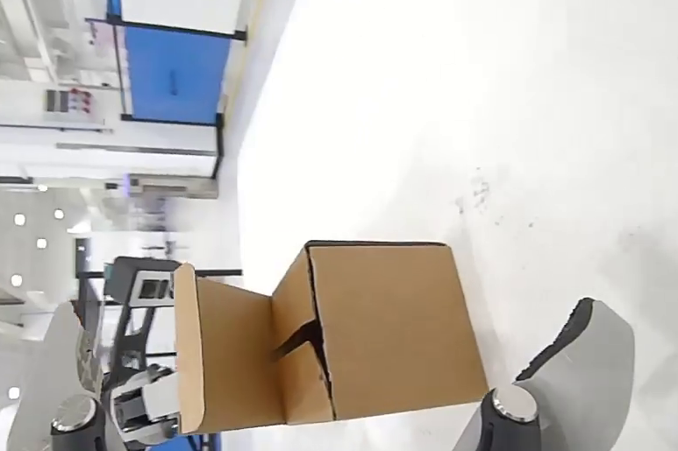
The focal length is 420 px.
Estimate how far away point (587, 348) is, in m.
0.085
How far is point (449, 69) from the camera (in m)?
0.222
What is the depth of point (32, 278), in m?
4.786
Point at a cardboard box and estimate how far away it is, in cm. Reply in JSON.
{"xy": [365, 327], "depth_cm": 19.6}
